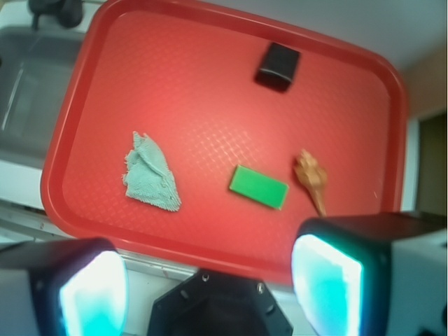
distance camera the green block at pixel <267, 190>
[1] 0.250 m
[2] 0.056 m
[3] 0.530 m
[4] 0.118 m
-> 1
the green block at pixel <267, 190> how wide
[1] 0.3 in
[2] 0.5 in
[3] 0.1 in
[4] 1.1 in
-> 4
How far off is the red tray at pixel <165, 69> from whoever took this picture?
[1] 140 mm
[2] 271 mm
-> 2
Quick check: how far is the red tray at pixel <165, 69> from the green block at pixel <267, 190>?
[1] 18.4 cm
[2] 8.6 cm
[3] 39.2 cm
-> 1
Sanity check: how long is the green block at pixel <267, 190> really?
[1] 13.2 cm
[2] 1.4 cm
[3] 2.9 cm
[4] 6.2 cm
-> 4
